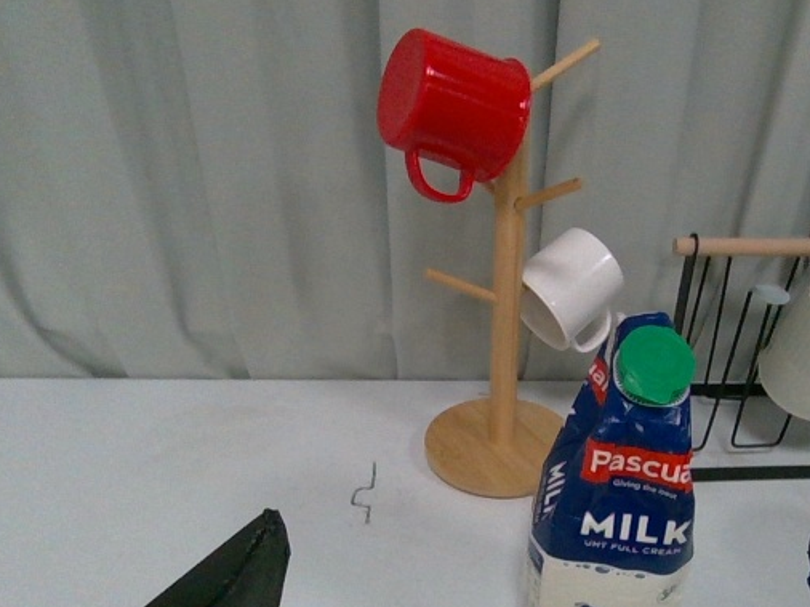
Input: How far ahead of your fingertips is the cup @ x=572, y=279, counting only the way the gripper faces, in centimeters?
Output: Approximately 36.0 cm
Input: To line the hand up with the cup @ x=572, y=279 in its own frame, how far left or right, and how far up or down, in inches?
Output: Right: 2.3 in, then down: 3.8 in
